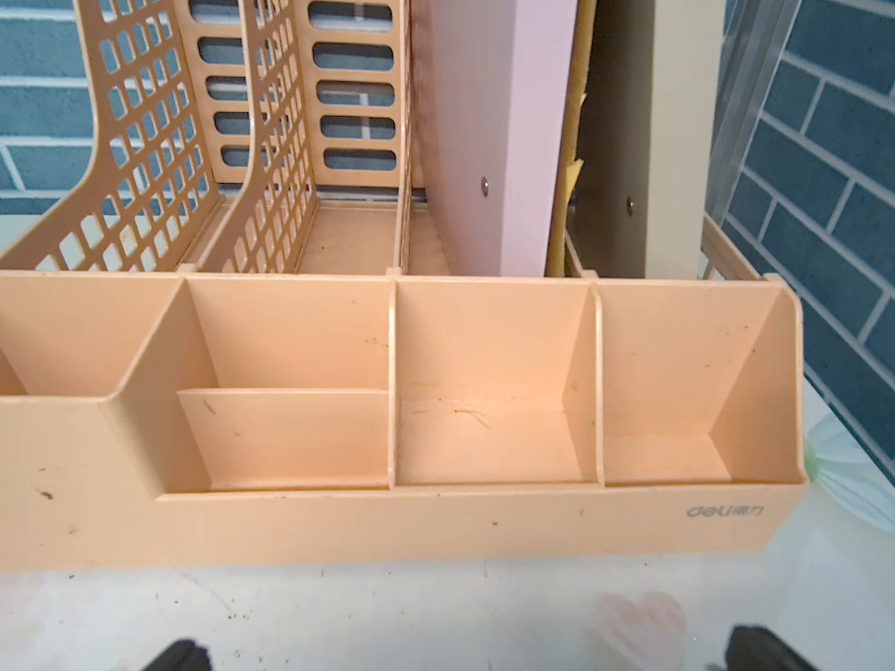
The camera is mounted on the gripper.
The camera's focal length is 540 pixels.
(1) Left or right of the claw is the beige file organizer at x=365, y=411?
Solution: left
(2) How far is it, along the gripper's heading, from the fingertips to the beige file organizer at x=365, y=411, in inches? Round it. Leave out the unit.
Solution: 5
